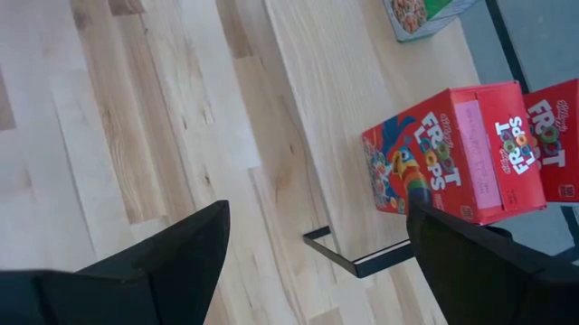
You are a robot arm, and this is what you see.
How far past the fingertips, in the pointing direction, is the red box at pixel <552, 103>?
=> 0.088 m
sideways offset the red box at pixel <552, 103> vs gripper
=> right: 0.152 m
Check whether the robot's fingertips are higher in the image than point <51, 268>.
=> yes
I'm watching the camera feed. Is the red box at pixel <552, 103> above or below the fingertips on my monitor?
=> above
